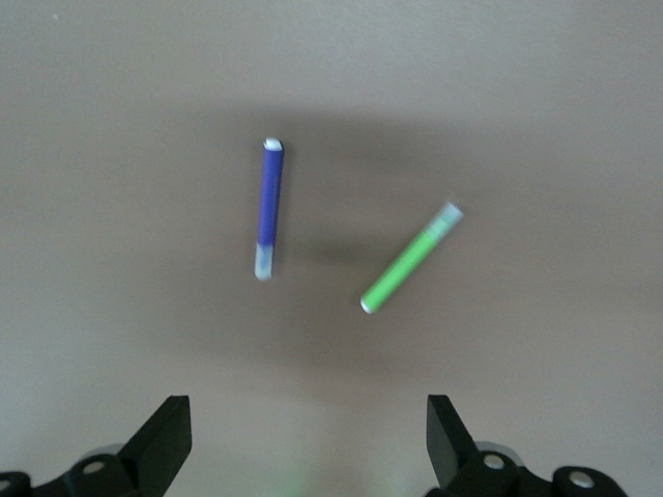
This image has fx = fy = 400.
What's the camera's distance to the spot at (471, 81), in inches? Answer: Around 12.2 inches
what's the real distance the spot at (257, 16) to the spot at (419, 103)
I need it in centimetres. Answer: Around 14.0 centimetres
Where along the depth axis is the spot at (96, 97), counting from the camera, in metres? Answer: Around 0.336 metres
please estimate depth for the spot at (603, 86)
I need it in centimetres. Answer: Around 30.3 centimetres
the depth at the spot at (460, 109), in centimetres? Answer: Around 31.8 centimetres
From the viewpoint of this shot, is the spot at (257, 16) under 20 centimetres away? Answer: No
